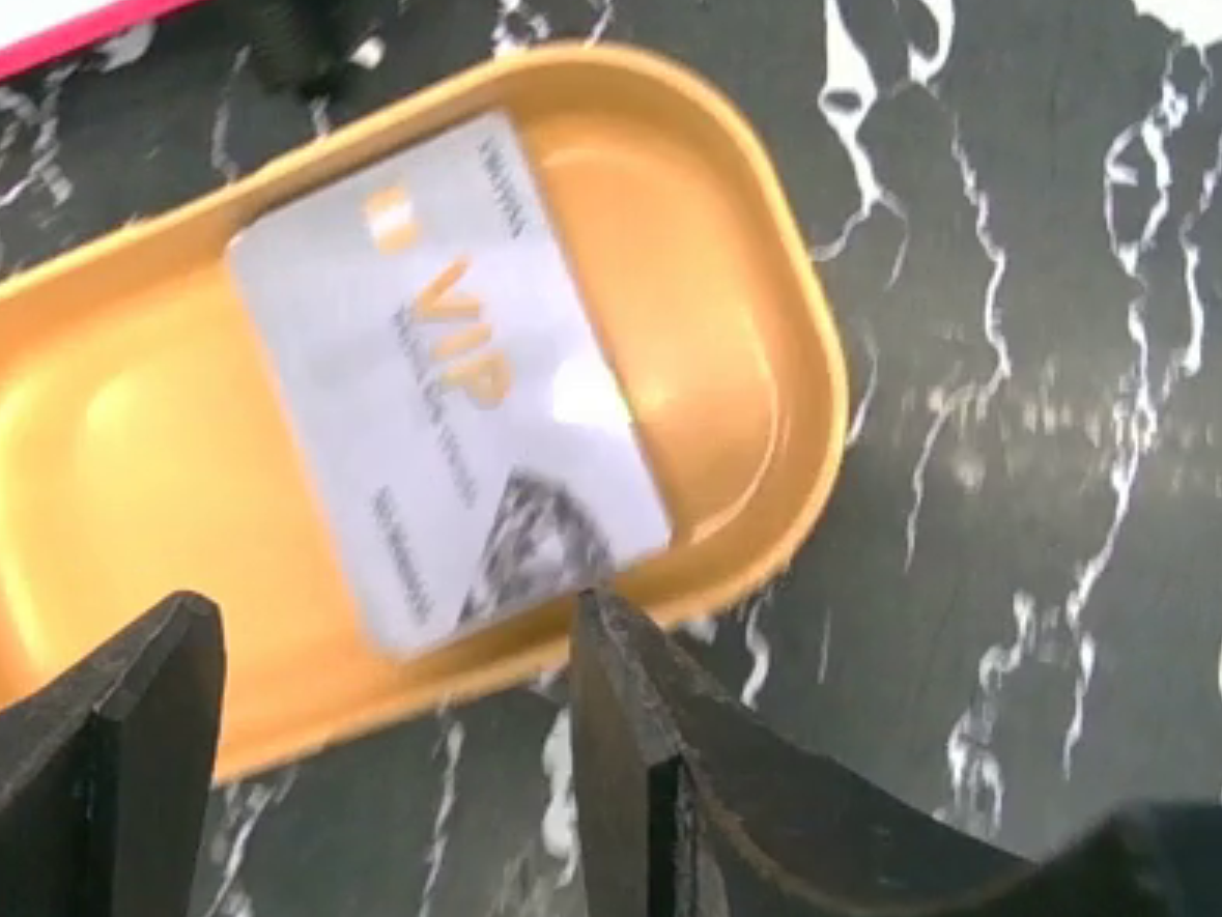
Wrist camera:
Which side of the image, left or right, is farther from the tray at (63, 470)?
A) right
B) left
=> A
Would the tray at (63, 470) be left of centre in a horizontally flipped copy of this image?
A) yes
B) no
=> B
